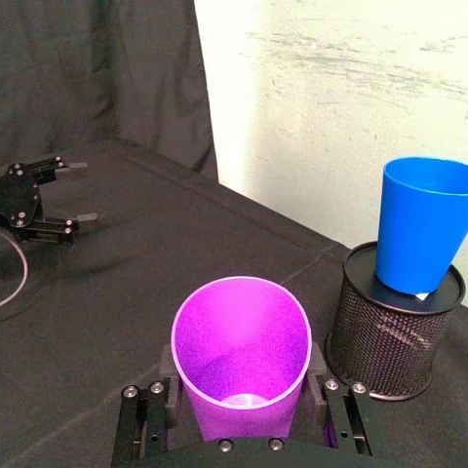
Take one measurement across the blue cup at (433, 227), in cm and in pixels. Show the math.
True span ≈ 9.2 cm
Edge pixels: (429, 291), (439, 160)
Span in the image = √((439 - 429)² + (291 - 160)²) = 131 px
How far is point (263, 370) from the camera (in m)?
0.182
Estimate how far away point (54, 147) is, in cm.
81.3
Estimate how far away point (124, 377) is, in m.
0.331
